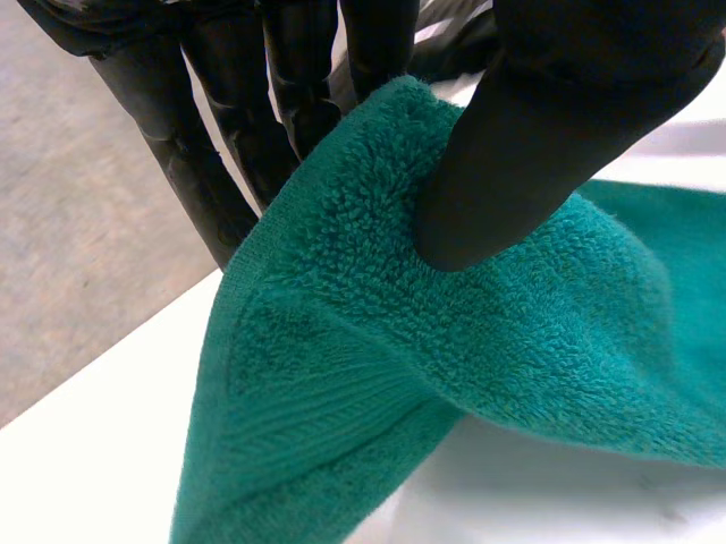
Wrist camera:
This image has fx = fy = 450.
(1) camera to pixel (193, 228) distance pls
Solution: Approximately 71.8 cm.
(2) Which is nearer to us in this shot, pixel (129, 423) or pixel (52, 159)?
Solution: It looks like pixel (129, 423) is nearer.
(3) I need to know: is pixel (174, 399) nearer the camera than pixel (95, 121) is? (Y/N)
Solution: Y
(4) So how far is pixel (95, 121) from pixel (174, 399)?
Solution: Somewhere around 40.3 cm.
